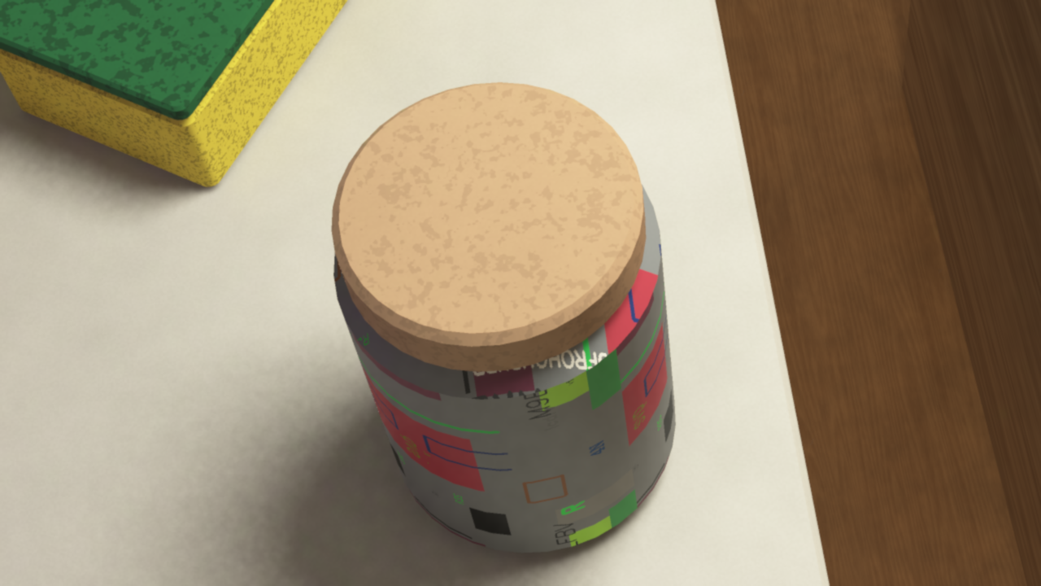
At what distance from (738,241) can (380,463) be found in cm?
11.5

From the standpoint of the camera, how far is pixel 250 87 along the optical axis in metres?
0.562

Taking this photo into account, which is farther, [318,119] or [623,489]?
[318,119]

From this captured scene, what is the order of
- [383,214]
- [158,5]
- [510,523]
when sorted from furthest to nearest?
[158,5] → [510,523] → [383,214]

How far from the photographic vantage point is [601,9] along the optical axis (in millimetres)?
586

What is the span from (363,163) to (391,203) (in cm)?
1.3

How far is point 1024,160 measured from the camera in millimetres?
1283

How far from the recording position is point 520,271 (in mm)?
414

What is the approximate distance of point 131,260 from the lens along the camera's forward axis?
0.558m

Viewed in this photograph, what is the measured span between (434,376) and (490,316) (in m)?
0.023

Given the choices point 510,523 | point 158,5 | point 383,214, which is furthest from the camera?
point 158,5

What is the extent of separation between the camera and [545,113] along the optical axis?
434mm

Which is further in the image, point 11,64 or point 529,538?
point 11,64

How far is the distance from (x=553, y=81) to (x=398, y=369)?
6.70 inches

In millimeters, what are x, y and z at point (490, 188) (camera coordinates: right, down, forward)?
(-6, -23, 426)

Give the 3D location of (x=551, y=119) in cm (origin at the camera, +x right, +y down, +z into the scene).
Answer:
(0.7, -3.8, 43.3)

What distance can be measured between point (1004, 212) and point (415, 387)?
1007 mm

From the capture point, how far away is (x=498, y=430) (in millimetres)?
435

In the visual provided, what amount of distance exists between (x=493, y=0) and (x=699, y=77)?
0.069 m

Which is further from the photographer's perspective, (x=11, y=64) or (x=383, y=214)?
(x=11, y=64)

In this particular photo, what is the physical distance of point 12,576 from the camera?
511mm

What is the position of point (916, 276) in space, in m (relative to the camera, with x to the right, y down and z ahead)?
(0.325, -0.014, 1.619)

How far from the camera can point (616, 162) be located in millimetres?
426
